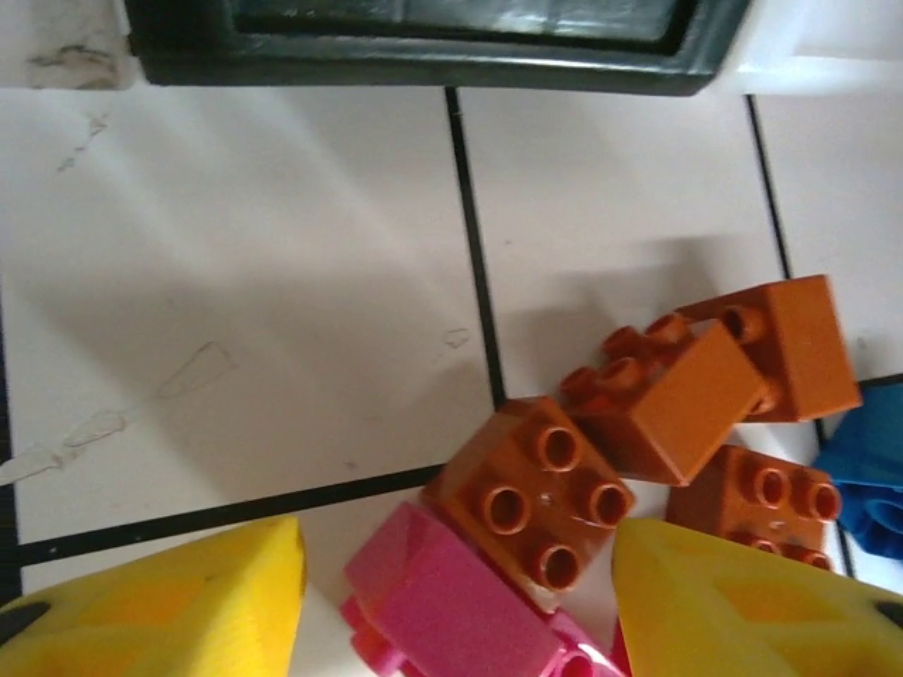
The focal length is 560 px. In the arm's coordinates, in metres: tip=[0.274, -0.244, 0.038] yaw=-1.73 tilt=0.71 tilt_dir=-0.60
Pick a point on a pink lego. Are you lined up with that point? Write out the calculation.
Pink lego: at (452, 600)
Spot straight below the gripper: (457, 544)
Gap right in the picture ~ -0.002 m
Gap up in the picture ~ -0.008 m
Picture right, in the arm's axes = (cos(yaw), sin(yaw)) = (cos(-1.73), sin(-1.73)) = (-0.159, -0.987)
Picture up, in the arm's axes = (-sin(yaw), cos(yaw)) = (0.987, -0.159)
Move = gap right * picture right + gap up * picture up = -0.002 * (-0.159, -0.987) + (-0.008) * (0.987, -0.159) = (-0.008, 0.003) m
Goal = tip + move = (0.274, -0.244) + (-0.008, 0.003) = (0.266, -0.241) m
Length of the move = sqrt((-0.008)**2 + 0.003**2) = 0.009 m
Lined up (within 0.02 m)? 0.009 < 0.02, so yes
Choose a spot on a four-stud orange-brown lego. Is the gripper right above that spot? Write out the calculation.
Four-stud orange-brown lego: at (536, 487)
Spot straight below the gripper: (457, 544)
Gap right in the picture ~ 0.020 m
Gap up in the picture ~ 0.008 m
Picture right, in the arm's axes = (cos(yaw), sin(yaw)) = (cos(-1.73), sin(-1.73)) = (-0.159, -0.987)
Picture up, in the arm's axes = (-sin(yaw), cos(yaw)) = (0.987, -0.159)
Move = gap right * picture right + gap up * picture up = 0.020 * (-0.159, -0.987) + 0.008 * (0.987, -0.159) = (0.005, -0.021) m
Goal = tip + move = (0.274, -0.244) + (0.005, -0.021) = (0.279, -0.265) m
Length of the move = sqrt(0.005**2 + (-0.021)**2) = 0.022 m
Lined up (within 0.02 m)? 0.022 >= 0.02, so no
